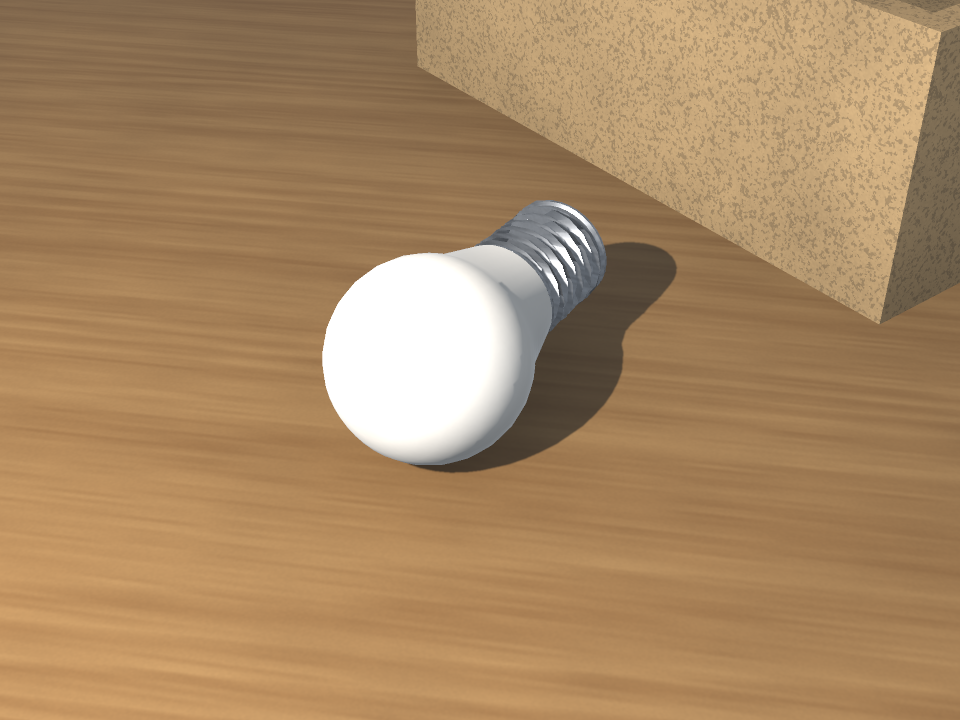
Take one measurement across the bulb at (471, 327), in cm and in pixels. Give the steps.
Actual size ~ 3.8 cm
Edge pixels: (375, 268), (534, 366)
Apparent size = sqrt((534 - 375)**2 + (366 - 268)**2) = 187 px
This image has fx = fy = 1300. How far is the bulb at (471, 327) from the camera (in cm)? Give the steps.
Distance = focal length * actual size / apparent size = 1300 * 3.8 / 187 = 26.4 cm
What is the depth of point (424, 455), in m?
0.261
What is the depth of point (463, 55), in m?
0.426
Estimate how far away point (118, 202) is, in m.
0.372
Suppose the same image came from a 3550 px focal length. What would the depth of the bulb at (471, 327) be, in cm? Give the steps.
Distance = focal length * actual size / apparent size = 3550 * 3.8 / 187 = 72.1 cm
